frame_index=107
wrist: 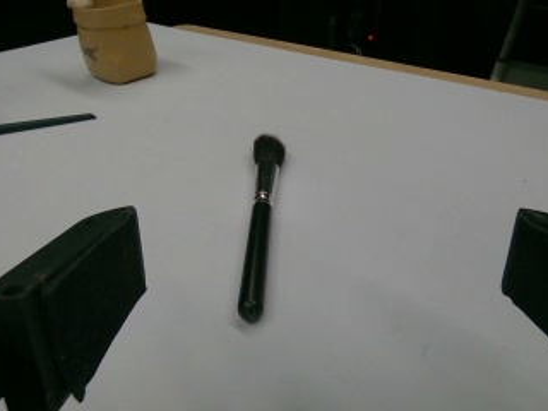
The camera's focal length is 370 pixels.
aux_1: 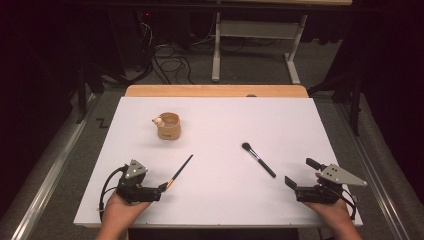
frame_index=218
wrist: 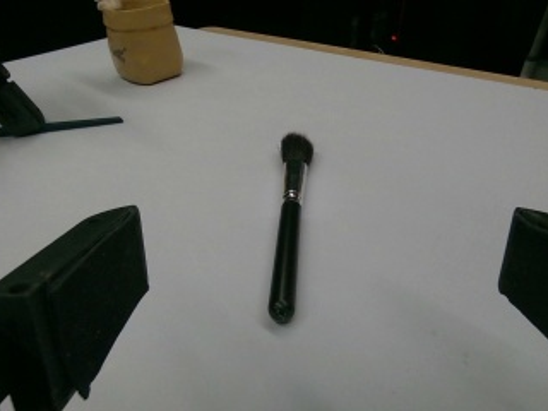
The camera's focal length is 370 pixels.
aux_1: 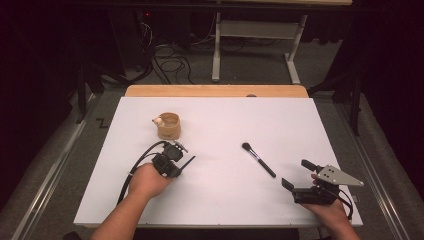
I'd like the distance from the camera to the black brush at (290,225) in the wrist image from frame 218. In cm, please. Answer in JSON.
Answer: {"estimate_cm": 19.4}
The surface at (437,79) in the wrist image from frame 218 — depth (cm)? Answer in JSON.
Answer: {"estimate_cm": 38.4}
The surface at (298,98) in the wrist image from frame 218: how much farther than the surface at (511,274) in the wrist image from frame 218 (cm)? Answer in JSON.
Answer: {"estimate_cm": 27.6}
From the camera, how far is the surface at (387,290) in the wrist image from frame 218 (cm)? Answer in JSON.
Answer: {"estimate_cm": 17.0}
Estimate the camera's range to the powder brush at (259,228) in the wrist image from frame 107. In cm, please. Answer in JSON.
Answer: {"estimate_cm": 19.7}
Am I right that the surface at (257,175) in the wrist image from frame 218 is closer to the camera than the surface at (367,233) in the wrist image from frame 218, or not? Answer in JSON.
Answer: {"estimate": false}
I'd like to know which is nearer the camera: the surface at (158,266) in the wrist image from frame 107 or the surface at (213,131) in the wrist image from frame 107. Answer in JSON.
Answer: {"estimate": "surface at (158,266) in the wrist image from frame 107"}
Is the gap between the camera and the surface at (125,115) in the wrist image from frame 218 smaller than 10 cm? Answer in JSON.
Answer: {"estimate": false}
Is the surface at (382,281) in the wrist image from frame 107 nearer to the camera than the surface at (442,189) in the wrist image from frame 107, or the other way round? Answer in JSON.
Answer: {"estimate": "surface at (382,281) in the wrist image from frame 107"}
